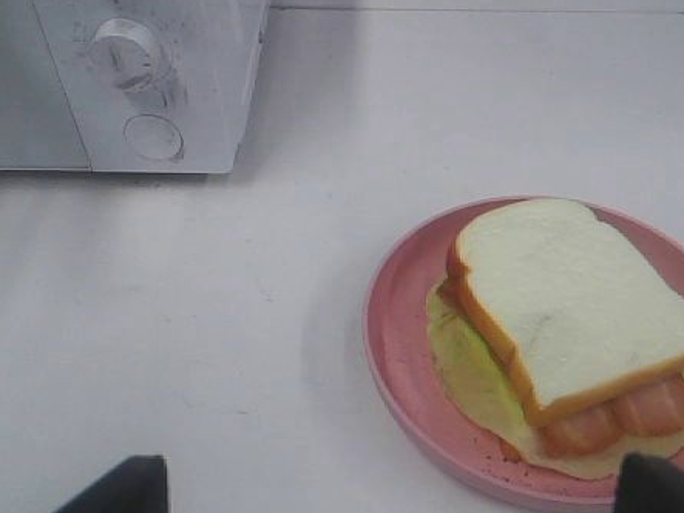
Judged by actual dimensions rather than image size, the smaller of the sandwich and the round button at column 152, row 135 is the round button.
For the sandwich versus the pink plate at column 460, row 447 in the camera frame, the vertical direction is up.
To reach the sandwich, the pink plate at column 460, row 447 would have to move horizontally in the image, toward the right.
